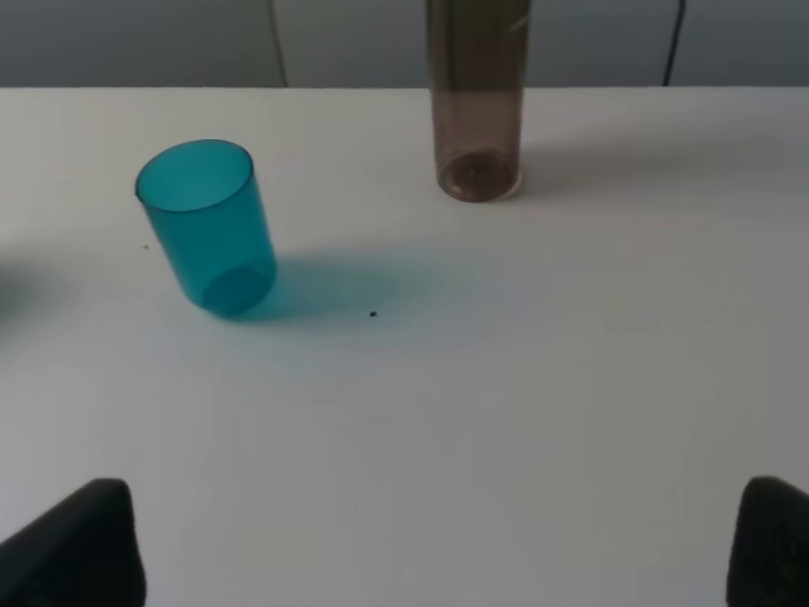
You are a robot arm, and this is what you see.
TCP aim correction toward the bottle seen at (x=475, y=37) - right by 0.053 m and up by 0.041 m
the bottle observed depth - 0.483 m
